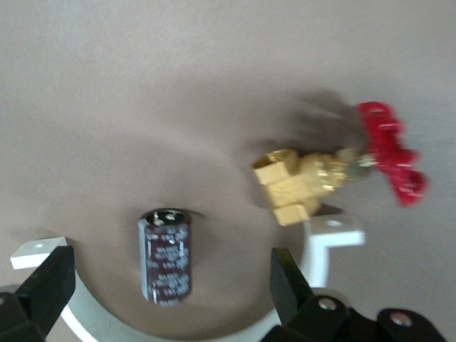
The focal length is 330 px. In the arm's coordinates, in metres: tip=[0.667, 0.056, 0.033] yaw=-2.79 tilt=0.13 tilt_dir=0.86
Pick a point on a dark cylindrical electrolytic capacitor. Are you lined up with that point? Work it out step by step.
Dark cylindrical electrolytic capacitor: pixel (165, 228)
Where the gripper would land: (176, 252)
Offset right in the picture ≈ -0.007 m
Offset up in the picture ≈ 0.012 m
Picture right, in the arm's axes = (cos(yaw), sin(yaw)) = (cos(-2.79), sin(-2.79)) = (-0.939, -0.344)
Picture up, in the arm's axes = (-sin(yaw), cos(yaw)) = (0.344, -0.939)
Move = offset right × picture right + offset up × picture up = -0.007 × (-0.939, -0.344) + 0.012 × (0.344, -0.939) = (0.011, -0.009) m
Target = tip + move = (0.667, 0.056) + (0.011, -0.009) = (0.678, 0.047) m
Distance to move = √(0.011² + (-0.009)²) = 0.014 m
Lined up (within 0.02 m)? 0.014 < 0.02, so yes
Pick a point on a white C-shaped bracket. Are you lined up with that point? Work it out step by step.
White C-shaped bracket: pixel (90, 320)
Where the gripper would land: (176, 252)
Offset right in the picture ≈ -0.059 m
Offset up in the picture ≈ -0.055 m
Picture right, in the arm's axes = (cos(yaw), sin(yaw)) = (cos(-2.79), sin(-2.79)) = (-0.939, -0.344)
Picture up, in the arm's axes = (-sin(yaw), cos(yaw)) = (0.344, -0.939)
Move = offset right × picture right + offset up × picture up = -0.059 × (-0.939, -0.344) + (-0.055) × (0.344, -0.939) = (0.036, 0.072) m
Target = tip + move = (0.667, 0.056) + (0.036, 0.072) = (0.703, 0.128) m
Distance to move = √(0.036² + 0.072²) = 0.080 m
Lined up (within 0.02 m)? 0.080 ≥ 0.02, so no
